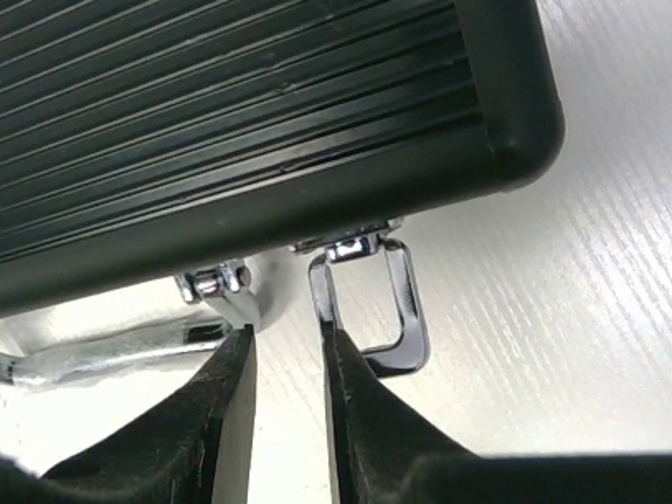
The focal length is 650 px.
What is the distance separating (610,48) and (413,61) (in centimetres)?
7.7

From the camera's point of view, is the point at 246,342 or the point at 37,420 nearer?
the point at 246,342

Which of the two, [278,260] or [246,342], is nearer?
[246,342]

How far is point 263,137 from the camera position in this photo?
5.22 inches

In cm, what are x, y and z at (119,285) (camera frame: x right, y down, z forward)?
(-5.2, 0.8, 15.4)

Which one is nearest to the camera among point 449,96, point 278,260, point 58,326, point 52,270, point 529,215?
point 449,96

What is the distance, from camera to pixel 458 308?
0.647 feet

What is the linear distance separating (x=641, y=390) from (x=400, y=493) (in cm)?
17.4

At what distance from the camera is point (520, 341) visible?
7.69 inches

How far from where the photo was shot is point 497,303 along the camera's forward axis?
7.63 inches

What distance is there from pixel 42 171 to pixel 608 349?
160 millimetres

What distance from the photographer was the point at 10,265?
6.04 inches

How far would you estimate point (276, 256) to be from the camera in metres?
0.206

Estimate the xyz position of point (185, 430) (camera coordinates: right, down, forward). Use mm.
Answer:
(-21, 25, 89)

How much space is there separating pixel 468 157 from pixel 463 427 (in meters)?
0.112

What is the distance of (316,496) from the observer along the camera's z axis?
0.226 metres

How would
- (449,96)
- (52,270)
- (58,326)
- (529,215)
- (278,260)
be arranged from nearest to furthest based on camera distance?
(449,96), (52,270), (529,215), (278,260), (58,326)

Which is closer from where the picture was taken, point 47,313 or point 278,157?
point 278,157

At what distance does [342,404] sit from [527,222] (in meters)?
0.105

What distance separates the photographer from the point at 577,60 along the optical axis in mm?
173

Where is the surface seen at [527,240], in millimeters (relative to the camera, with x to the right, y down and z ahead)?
(55, -3, 188)

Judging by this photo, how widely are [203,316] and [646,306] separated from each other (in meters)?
0.134

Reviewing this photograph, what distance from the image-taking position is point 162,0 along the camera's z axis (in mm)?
131
